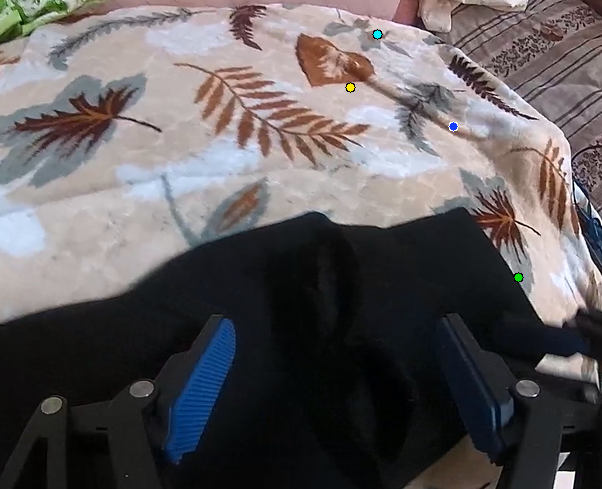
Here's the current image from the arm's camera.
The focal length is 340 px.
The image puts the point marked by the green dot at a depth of 26 cm.
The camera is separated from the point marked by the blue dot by 37 cm.
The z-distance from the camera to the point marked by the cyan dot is 50 cm.
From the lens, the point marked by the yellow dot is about 37 cm away.
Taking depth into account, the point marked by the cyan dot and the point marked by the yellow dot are 24 cm apart.
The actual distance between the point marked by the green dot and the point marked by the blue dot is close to 21 cm.
